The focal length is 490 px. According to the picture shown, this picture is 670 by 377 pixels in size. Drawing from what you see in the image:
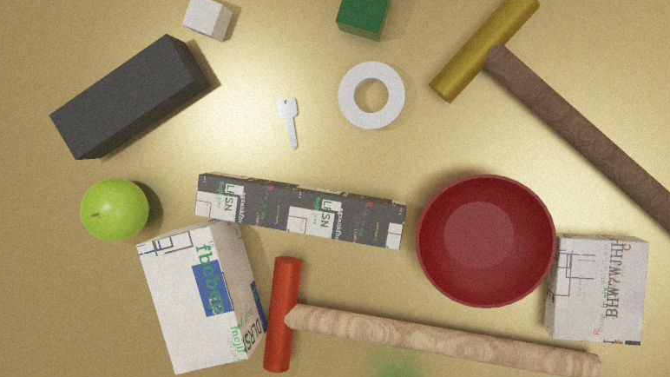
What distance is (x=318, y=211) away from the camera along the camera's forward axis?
0.438 metres

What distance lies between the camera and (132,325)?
517mm

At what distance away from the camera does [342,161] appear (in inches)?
18.65

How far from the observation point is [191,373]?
20.26 inches

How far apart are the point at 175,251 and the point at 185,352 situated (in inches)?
3.61

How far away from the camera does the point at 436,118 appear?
45.9cm

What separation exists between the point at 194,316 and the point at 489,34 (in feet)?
1.169

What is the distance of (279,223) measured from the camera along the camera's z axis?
44.3 cm

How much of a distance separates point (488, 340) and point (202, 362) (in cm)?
26.1

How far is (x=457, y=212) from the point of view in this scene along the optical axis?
1.516 ft

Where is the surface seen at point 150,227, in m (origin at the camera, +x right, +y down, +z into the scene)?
(-0.192, 0.040, 0.503)

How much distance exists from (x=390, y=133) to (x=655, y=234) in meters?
0.257

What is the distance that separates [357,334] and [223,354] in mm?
125

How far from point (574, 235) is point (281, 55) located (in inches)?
12.59

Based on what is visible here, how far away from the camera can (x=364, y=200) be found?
438mm

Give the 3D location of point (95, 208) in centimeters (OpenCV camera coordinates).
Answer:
(-22.2, 1.8, 44.7)

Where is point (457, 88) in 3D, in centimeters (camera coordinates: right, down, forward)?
(10.8, -8.9, 43.2)

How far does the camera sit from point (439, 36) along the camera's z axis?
452 mm
